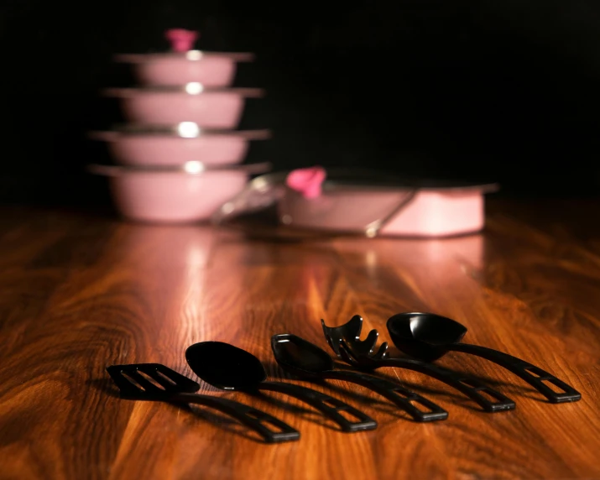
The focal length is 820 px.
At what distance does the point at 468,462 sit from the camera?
0.55 meters

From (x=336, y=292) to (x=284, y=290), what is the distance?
75mm

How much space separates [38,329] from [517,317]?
0.57m

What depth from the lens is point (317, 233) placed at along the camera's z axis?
1.71 m

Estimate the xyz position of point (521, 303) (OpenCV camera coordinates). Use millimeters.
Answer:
(291, 83, 1076)

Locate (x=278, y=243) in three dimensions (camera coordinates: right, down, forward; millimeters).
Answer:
(-43, 7, 1601)

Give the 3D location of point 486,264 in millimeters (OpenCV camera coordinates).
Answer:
(311, 41, 1366)

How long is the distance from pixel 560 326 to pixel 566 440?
384 mm

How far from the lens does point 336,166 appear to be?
2.32m

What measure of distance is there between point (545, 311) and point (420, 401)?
46 centimetres

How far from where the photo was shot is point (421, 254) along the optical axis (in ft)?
4.79

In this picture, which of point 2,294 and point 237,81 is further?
point 237,81

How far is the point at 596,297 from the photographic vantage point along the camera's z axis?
112cm

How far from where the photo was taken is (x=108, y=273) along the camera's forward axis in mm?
1298

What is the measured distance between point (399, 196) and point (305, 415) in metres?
0.99

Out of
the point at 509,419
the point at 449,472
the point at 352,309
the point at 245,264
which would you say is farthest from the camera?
the point at 245,264

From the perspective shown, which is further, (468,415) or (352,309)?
(352,309)

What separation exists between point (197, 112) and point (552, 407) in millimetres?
1346

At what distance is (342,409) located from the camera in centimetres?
61

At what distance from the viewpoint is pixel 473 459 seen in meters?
0.55

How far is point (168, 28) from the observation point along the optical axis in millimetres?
2277

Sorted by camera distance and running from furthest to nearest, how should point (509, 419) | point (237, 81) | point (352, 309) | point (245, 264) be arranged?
point (237, 81) → point (245, 264) → point (352, 309) → point (509, 419)

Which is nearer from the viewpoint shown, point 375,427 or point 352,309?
point 375,427
